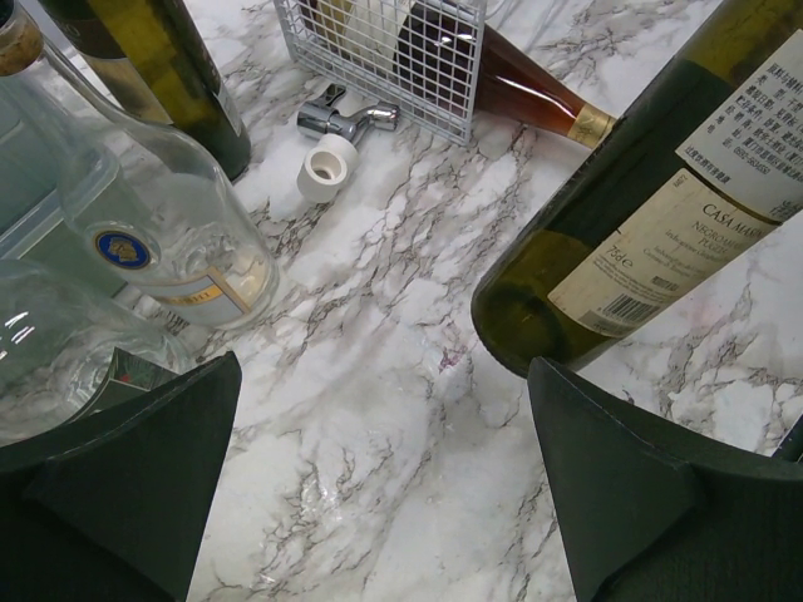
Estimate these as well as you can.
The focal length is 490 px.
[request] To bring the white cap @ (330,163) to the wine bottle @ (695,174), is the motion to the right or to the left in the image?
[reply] right
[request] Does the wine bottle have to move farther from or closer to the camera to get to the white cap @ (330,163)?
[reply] farther
